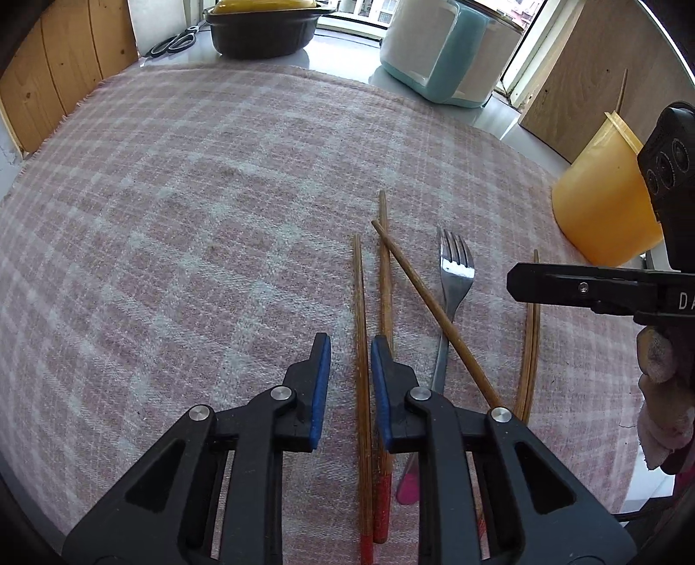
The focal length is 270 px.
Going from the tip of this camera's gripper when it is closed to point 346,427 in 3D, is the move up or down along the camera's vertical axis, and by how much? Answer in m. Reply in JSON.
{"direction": "down", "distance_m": 0.041}

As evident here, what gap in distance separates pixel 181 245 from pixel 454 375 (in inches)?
7.03

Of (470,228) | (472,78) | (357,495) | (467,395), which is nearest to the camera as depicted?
(357,495)

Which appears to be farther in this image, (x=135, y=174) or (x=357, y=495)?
(x=135, y=174)

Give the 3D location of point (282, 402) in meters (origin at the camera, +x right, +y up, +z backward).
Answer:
(-0.021, -0.039, -0.074)

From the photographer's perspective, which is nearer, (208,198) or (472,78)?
(208,198)

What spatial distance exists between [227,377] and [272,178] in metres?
0.128

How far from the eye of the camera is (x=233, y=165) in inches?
6.58

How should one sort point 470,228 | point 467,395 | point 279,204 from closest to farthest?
point 467,395 < point 279,204 < point 470,228

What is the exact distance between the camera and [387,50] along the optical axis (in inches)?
10.06

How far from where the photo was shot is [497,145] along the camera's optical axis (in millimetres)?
256

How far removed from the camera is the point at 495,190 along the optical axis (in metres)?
0.216

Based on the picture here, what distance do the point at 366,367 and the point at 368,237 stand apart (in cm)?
7.8

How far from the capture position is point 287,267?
146mm

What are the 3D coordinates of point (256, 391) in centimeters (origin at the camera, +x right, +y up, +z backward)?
(-4.5, -5.7, -11.7)

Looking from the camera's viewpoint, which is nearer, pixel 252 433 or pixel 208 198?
pixel 252 433

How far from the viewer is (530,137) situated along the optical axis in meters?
0.316

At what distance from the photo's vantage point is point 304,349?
13.1 cm

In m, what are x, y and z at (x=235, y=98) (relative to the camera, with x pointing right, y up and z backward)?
(-0.111, 0.173, -0.204)

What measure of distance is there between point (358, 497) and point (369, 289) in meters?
0.117

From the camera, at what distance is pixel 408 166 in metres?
0.201

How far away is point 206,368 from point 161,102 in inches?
10.87

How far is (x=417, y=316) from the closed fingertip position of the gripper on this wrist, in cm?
4.5

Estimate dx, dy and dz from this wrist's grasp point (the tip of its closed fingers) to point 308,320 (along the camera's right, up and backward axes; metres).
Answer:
(-0.021, 0.011, -0.006)

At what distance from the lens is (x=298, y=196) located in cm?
16.7

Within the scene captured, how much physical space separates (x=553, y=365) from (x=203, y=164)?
30.6cm

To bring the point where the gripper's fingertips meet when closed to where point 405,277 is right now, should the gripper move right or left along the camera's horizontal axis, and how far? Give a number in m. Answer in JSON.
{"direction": "right", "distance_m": 0.034}
